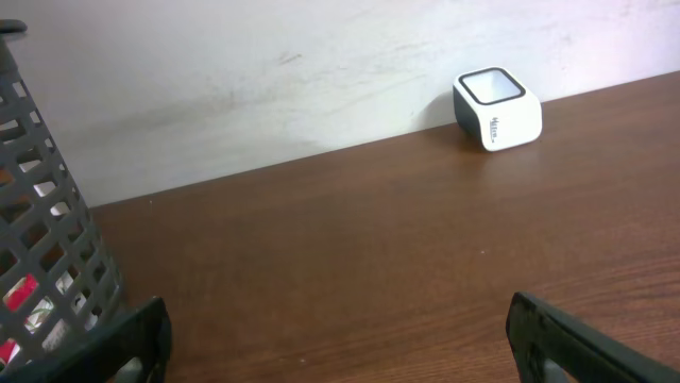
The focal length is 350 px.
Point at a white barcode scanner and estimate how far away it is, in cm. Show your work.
Location: (496, 106)
Edges: (457, 118), (536, 98)
Size in pixels = sqrt((536 - 457)**2 + (118 - 98)**2) = 81 px
Real size ~ 11.8 cm
Depth = focal length * real size / size in pixels = 350 * 11.8 / 81 = 51.0 cm
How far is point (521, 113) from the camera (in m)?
0.485
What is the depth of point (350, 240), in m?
0.407
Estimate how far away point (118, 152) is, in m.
0.627
